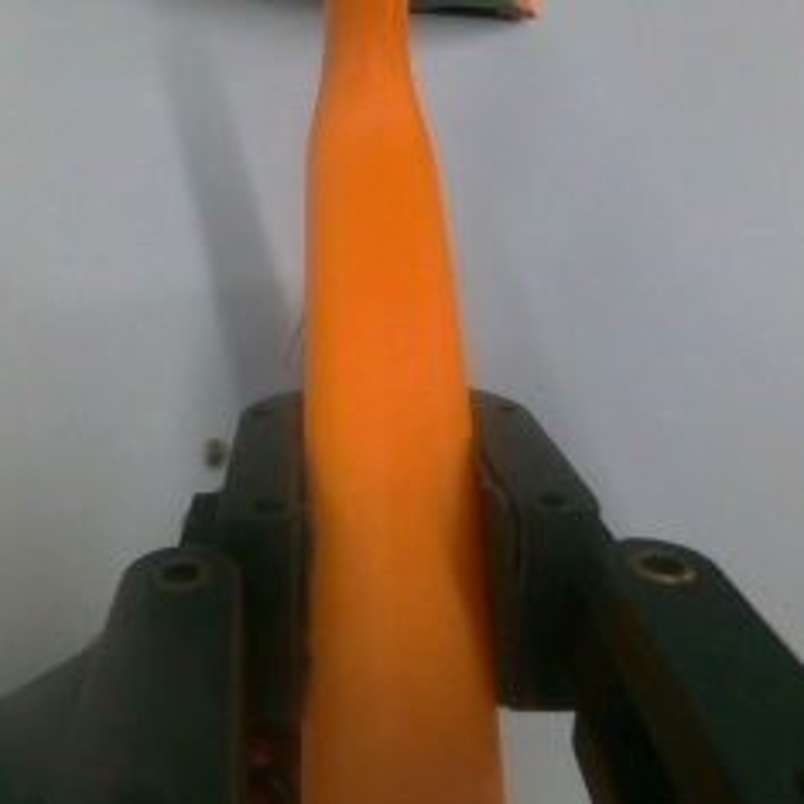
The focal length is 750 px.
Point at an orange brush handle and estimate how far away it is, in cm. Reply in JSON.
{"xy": [402, 750], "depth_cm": 6.9}
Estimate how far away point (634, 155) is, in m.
0.230
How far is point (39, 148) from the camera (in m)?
0.207
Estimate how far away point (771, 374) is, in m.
0.193
